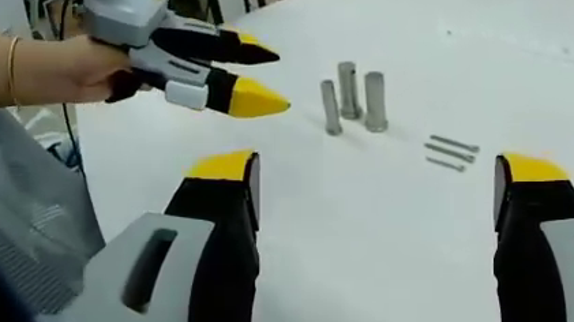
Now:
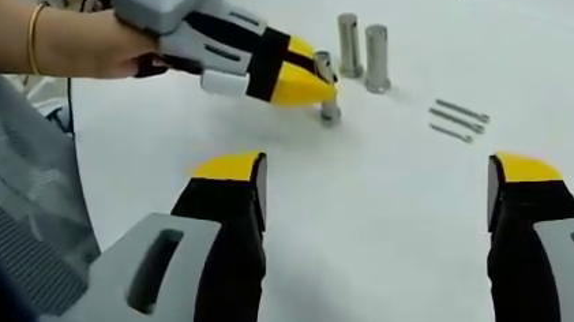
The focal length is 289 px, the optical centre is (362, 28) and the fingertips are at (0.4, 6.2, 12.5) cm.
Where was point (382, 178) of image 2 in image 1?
[385, 207]
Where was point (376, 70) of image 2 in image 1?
[375, 112]
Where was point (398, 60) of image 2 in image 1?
[394, 102]
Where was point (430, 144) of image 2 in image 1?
[425, 176]
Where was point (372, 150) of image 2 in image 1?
[371, 185]
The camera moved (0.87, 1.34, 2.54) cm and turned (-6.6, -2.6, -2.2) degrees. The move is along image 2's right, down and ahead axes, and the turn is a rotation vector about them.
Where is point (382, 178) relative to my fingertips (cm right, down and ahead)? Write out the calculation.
Match in image 1: (385, 207)
Lens distortion: too large to triangulate
Estimated depth ≈ 18.9 cm
Right of the camera ≈ 1.4 cm
Down from the camera ≈ 10.9 cm
From the fingertips = (right, down, depth) - fingertips = (1.4, 10.9, 18.9) - (0.4, 6.2, 12.5) = (1.0, 4.7, 6.4) cm
Would closing now pinch that exact spot? no
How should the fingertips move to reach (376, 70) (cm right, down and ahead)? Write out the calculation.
Match in image 1: (375, 112)
Lens distortion: small
Without the rotation = (375, 112) rotated by (6.6, 2.6, 2.2) degrees = (385, 78)
Parallax in x = 385 - 376 = 9 px, too small to triangulate
Estimated depth ≈ 26.4 cm
Right of the camera = (x - centre x) × depth / focal length = (376 - 362) × 26.4 / 289 = 1.3 cm
Down from the camera = (y - centre y) × depth / focal length = (70 - 28) × 26.4 / 289 = 3.8 cm
From the fingertips = (right, down, depth) - fingertips = (1.3, 3.8, 26.4) - (0.4, 6.2, 12.5) = (0.9, -2.4, 13.9) cm
Would closing now pinch that exact spot? no
